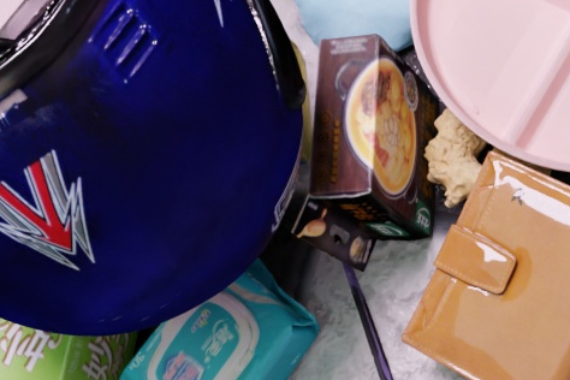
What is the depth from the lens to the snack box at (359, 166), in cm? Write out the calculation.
Opposite edges: (380, 37), (355, 268)
Physical size across the line of sight ≈ 14.9 cm
Apparent size = √((380 − 355)² + (268 − 37)²) = 232 px
Focal length ≈ 1100 px
Distance from the camera = focal length × physical size / apparent size = 1100 × 14.9 / 232 = 70.6 cm
